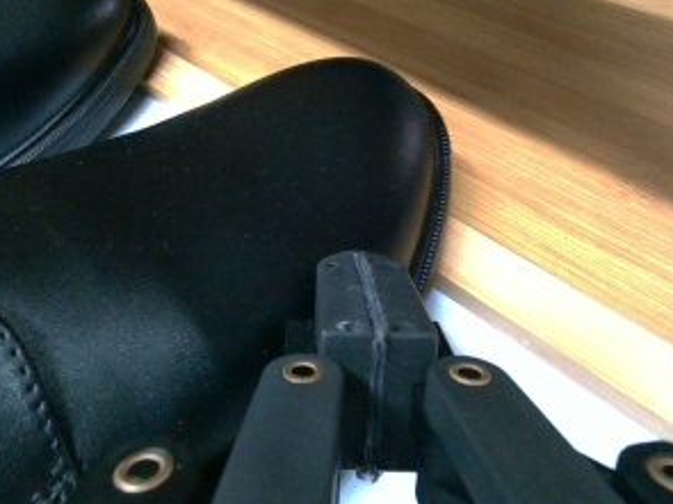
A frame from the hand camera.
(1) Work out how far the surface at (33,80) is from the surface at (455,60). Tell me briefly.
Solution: A string stretched from the surface at (33,80) to the surface at (455,60) would measure 6.8 in.
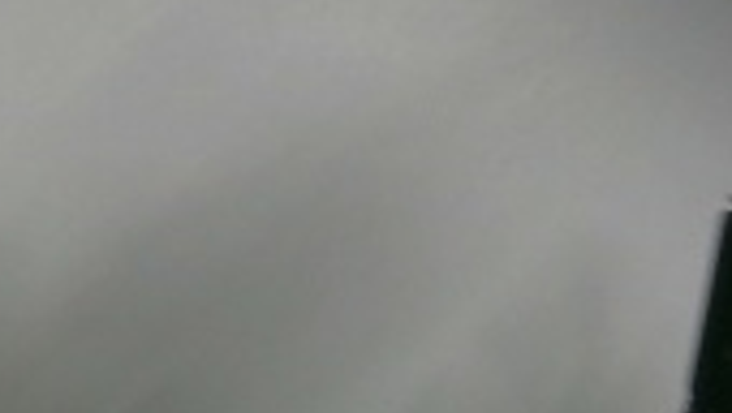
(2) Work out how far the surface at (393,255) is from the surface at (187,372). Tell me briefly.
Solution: A string stretched from the surface at (393,255) to the surface at (187,372) would measure 1.5 in.
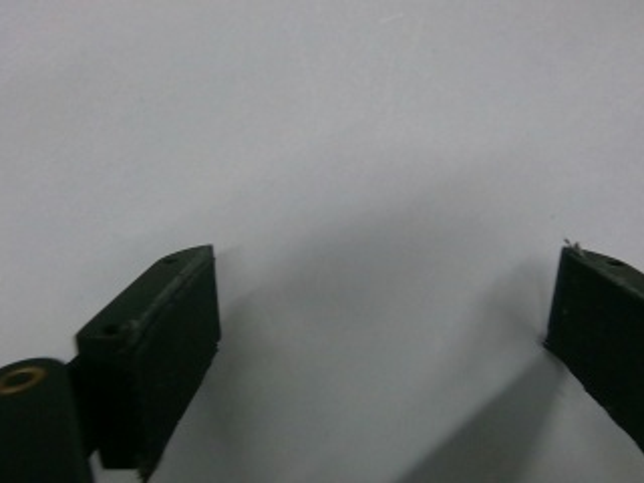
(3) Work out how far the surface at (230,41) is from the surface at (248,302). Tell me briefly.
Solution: A string stretched from the surface at (230,41) to the surface at (248,302) would measure 4.0 in.
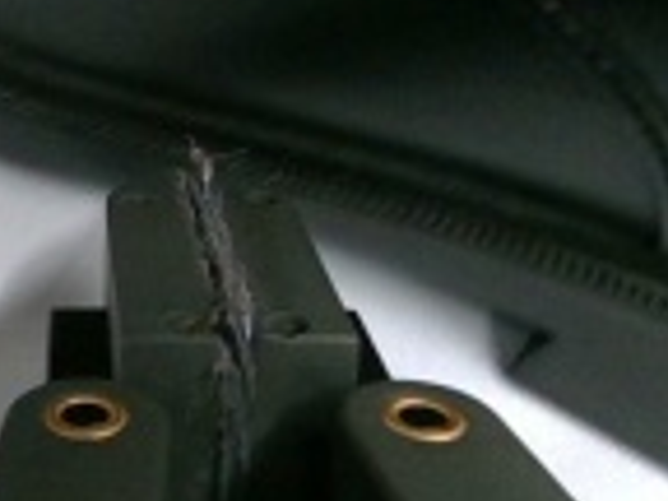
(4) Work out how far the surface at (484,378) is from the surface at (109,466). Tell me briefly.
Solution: A string stretched from the surface at (484,378) to the surface at (109,466) would measure 2.9 in.
